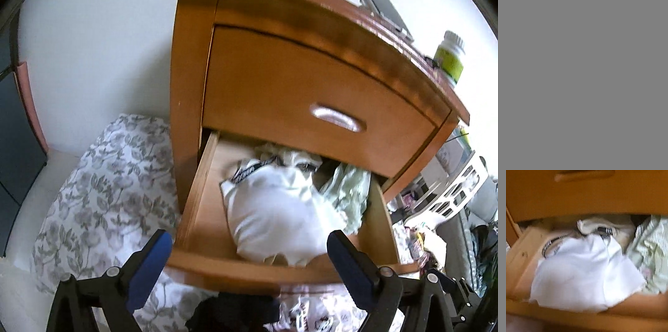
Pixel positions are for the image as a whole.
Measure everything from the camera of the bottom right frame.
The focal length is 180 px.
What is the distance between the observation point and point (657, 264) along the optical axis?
271mm

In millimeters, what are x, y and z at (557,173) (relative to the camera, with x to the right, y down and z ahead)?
(-52, -127, 268)

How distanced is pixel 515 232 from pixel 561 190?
0.158m

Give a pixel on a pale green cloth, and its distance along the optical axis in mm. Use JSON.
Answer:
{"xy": [658, 255], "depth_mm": 276}

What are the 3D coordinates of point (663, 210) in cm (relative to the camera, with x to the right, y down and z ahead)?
(11.3, -6.7, 25.3)

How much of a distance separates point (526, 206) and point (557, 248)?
122 millimetres

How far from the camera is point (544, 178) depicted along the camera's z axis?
28.1cm

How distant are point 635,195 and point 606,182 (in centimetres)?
4.7

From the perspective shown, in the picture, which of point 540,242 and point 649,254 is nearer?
point 649,254

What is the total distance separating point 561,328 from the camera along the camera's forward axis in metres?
0.173

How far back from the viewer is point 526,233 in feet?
1.284

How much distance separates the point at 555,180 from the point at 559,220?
20.8 cm

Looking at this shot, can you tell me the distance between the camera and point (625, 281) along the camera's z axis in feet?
0.933

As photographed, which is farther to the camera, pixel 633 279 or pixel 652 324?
pixel 633 279

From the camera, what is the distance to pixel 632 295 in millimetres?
276

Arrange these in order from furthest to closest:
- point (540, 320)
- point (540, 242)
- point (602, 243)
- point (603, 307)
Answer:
1. point (540, 242)
2. point (602, 243)
3. point (603, 307)
4. point (540, 320)

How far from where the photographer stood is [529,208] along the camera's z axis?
1.099 feet

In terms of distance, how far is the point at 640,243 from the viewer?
11.86 inches
